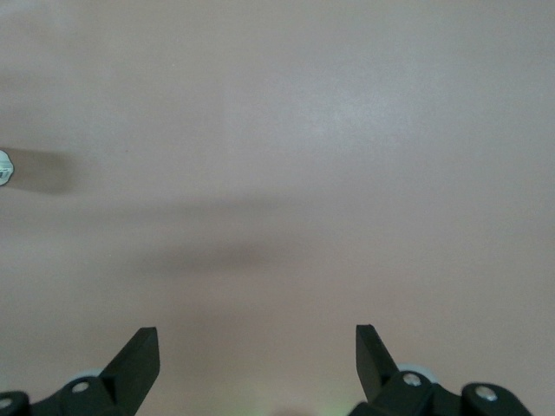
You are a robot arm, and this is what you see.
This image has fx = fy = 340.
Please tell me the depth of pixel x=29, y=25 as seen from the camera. approximately 58.4 centimeters
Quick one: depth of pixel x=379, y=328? approximately 66.4 centimeters
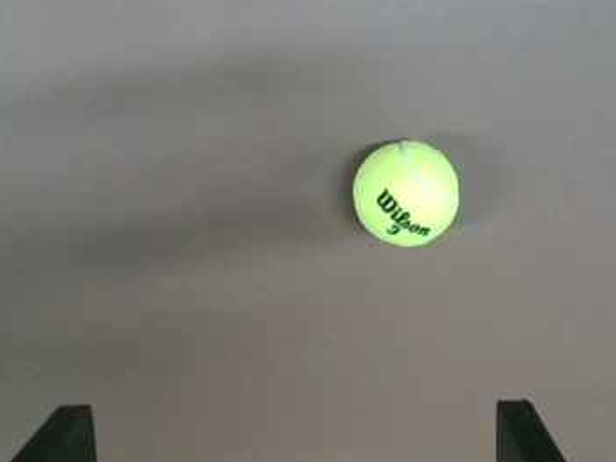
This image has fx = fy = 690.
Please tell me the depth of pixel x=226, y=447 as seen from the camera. approximately 55.8 centimeters
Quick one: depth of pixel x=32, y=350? approximately 53.7 centimeters
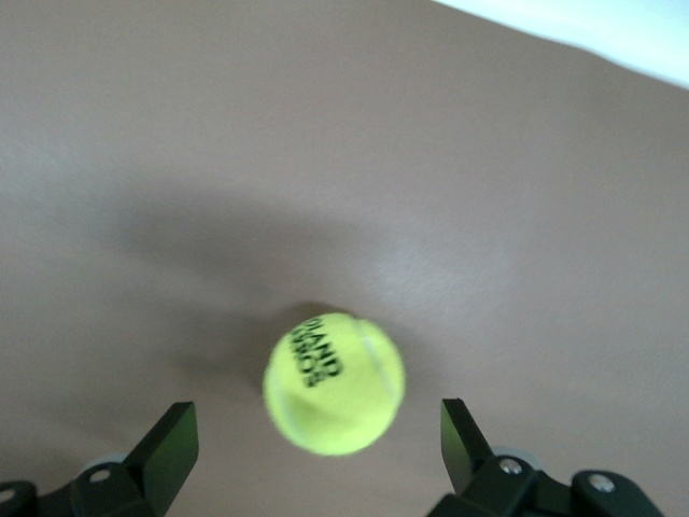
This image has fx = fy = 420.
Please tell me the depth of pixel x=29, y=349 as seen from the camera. approximately 23.2 centimeters
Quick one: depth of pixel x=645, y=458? approximately 25.2 centimeters
